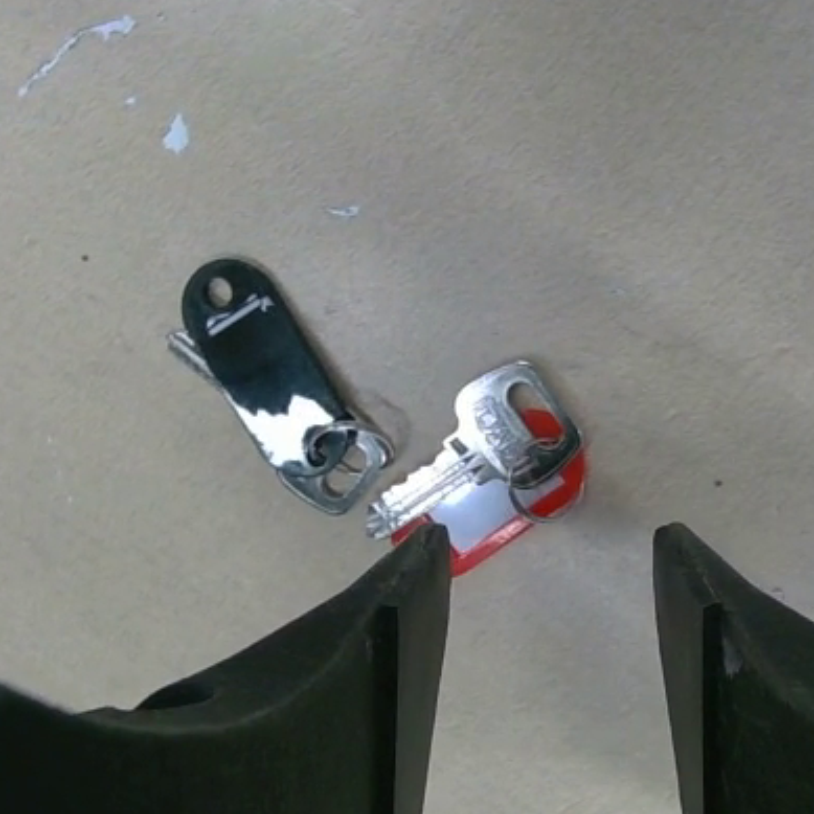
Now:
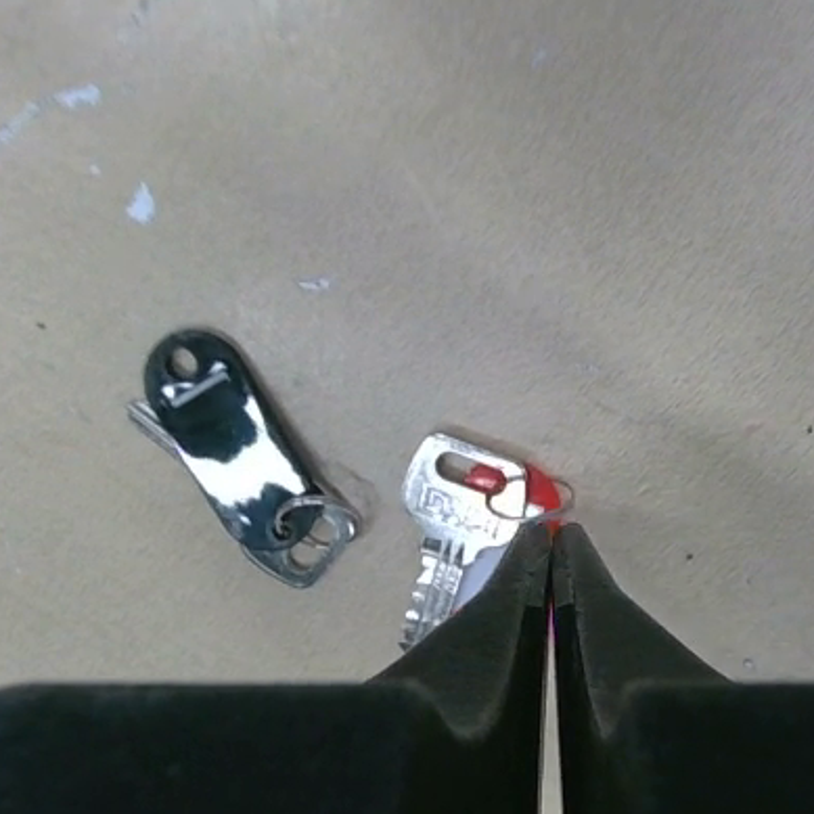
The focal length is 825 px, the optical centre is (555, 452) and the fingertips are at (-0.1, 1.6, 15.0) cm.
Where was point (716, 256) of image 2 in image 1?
[745, 172]
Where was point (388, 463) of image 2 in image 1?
[419, 390]
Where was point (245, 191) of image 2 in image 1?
[276, 119]
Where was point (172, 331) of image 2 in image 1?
[208, 261]
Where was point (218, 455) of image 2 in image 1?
[255, 383]
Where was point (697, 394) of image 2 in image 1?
[726, 316]
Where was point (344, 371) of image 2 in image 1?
[374, 298]
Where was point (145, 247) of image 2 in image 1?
[180, 178]
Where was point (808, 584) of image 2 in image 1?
out of view
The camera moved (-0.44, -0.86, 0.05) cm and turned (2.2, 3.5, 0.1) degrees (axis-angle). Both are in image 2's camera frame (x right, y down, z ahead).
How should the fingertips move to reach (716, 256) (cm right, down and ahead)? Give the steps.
Same point in image 1: (745, 172)
Lens distortion: small
Without the rotation = (745, 172) rotated by (-2.2, -3.5, -0.1) degrees = (690, 210)
Shift in y = 210 − 256 = -46 px
Pixels from centre = 210 − 452 = -242 px
Depth = (focal length × move down − pixels from centre × move ahead) ÷ shift = (825 × (-0.86) − (-242) × 0.05) ÷ (-46) = (-709.5 − (-12.1)) ÷ (-46) = -697.4 ÷ (-46) = 15.2 cm
Right of the camera = (x − centre x) × depth ÷ focal length = (716 − 555) × 15.2 ÷ 825 = 3.0 cm
Down from the camera = (y − centre y) × depth ÷ focal length = (256 − 452) × 15.2 ÷ 825 = -3.6 cm
From the fingertips = (right, down, depth) − fingertips = (3.0, -3.6, 15.2) − (-0.1, 1.6, 15.0) = (3.1, -5.2, 0.2) cm
Is that point where the fingertips would close? no
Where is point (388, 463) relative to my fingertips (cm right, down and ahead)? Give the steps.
Same point in image 1: (419, 390)
Lens distortion: small
Without the rotation = (419, 390) rotated by (-2.2, -3.5, -0.1) degrees = (367, 422)
Shift in y = 422 − 463 = -41 px
Pixels from centre = 422 − 452 = -30 px
Depth = (focal length × move down − pixels from centre × move ahead) ÷ shift = (825 × (-0.86) − (-30) × 0.05) ÷ (-41) = (-709.5 − (-1.5)) ÷ (-41) = -708 ÷ (-41) = 17.3 cm
Right of the camera = (x − centre x) × depth ÷ focal length = (388 − 555) × 17.3 ÷ 825 = -3.5 cm
Down from the camera = (y − centre y) × depth ÷ focal length = (463 − 452) × 17.3 ÷ 825 = 0.2 cm
From the fingertips = (right, down, depth) − fingertips = (-3.5, 0.2, 17.3) − (-0.1, 1.6, 15.0) = (-3.4, -1.4, 2.3) cm
Is that point where the fingertips would close? no
